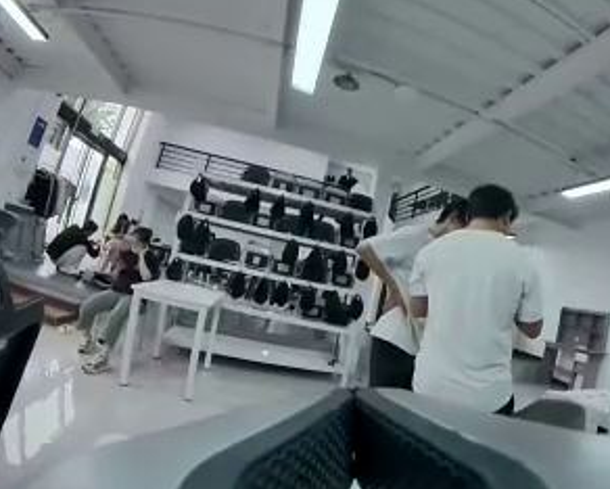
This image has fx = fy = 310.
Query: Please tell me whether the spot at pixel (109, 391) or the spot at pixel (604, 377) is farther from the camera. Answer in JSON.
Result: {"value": "spot at pixel (604, 377)"}
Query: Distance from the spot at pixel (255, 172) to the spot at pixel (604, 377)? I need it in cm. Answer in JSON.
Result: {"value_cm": 548}
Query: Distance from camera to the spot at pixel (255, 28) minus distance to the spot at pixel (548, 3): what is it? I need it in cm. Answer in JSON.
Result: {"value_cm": 99}
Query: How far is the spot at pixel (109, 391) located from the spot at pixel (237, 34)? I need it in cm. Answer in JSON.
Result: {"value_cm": 285}
